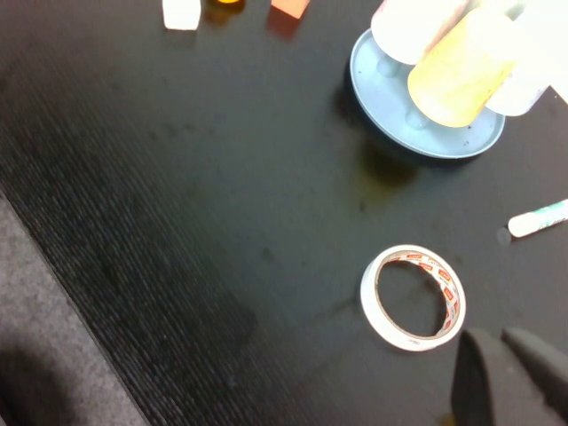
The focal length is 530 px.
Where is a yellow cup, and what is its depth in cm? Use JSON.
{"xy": [461, 67], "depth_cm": 46.1}
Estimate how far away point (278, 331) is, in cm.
43.2
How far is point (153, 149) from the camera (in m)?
0.469
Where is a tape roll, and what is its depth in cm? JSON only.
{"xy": [413, 297], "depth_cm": 48.0}
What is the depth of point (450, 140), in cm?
56.8
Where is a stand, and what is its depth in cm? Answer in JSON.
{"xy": [390, 116], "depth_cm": 55.8}
